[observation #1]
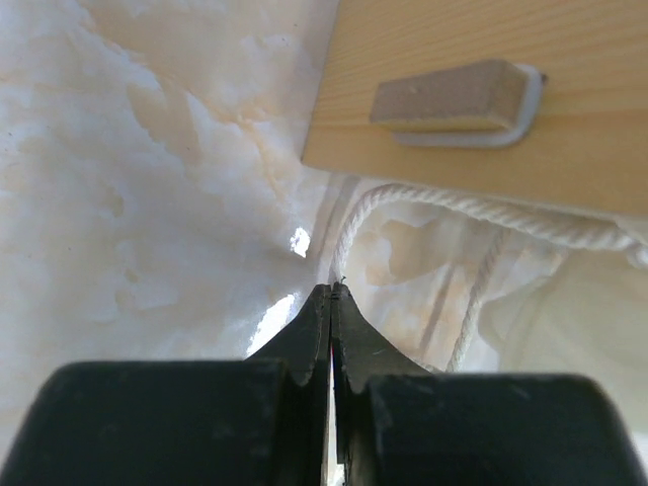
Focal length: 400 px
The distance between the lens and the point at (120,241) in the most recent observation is thirteen centimetres.
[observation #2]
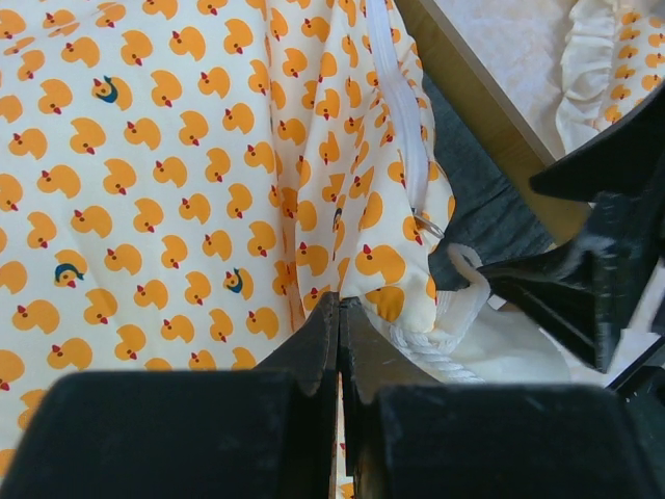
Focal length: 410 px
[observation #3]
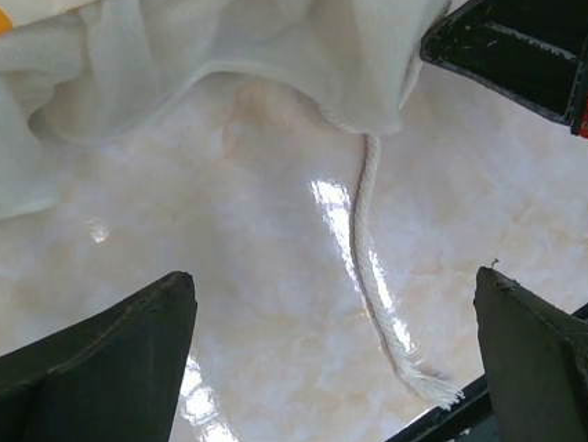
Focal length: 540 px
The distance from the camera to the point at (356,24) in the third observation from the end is thirteen centimetres.
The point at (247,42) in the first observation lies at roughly thirteen centimetres from the camera.
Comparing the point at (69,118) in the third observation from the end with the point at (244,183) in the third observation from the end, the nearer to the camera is the point at (69,118) in the third observation from the end.
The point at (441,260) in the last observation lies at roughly twenty-eight centimetres from the camera.
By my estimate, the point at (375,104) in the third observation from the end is nine centimetres from the camera.
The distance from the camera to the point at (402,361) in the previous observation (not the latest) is eight centimetres.
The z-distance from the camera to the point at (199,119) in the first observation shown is thirteen centimetres.
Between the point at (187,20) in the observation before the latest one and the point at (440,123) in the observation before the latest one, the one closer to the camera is the point at (187,20) in the observation before the latest one.
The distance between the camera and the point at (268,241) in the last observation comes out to twenty-five centimetres.
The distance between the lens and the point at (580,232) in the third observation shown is thirty centimetres.
